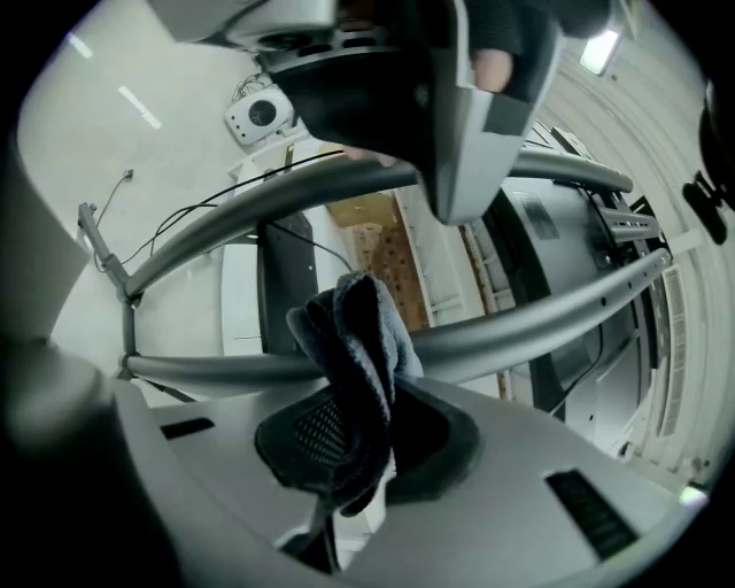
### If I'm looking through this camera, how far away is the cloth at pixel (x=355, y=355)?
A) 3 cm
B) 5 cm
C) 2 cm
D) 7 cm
D

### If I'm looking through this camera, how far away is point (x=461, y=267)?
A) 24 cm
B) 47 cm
B

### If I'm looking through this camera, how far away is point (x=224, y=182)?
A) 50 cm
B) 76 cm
B

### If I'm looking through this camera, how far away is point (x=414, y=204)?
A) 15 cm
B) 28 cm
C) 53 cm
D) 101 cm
D

